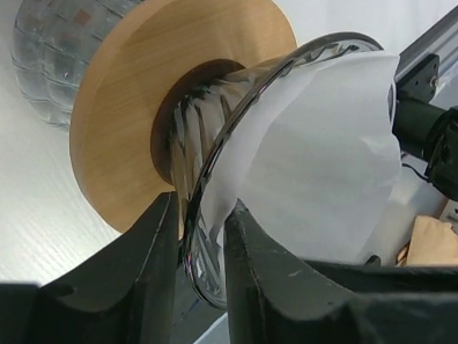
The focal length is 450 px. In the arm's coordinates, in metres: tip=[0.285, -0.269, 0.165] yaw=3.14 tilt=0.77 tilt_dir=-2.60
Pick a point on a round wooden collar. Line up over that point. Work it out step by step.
Round wooden collar: at (164, 44)
Going straight down, the gripper lands at: (159, 180)
Offset right in the picture ≈ 0.007 m
Offset up in the picture ≈ 0.048 m
Picture right, in the arm's axes = (cos(yaw), sin(yaw)) = (cos(3.14), sin(3.14)) = (-1.000, 0.002)
Picture up, in the arm's axes = (-sin(yaw), cos(yaw)) = (-0.002, -1.000)
Move = offset right × picture right + offset up × picture up = 0.007 × (-1.000, 0.002) + 0.048 × (-0.002, -1.000) = (-0.007, -0.048) m
Goal = tip + move = (0.285, -0.269) + (-0.007, -0.048) = (0.278, -0.317) m
Distance to move = √((-0.007)² + (-0.048)²) = 0.049 m
Lined up before the move (within 0.02 m)? 0.049 ≥ 0.02, so no
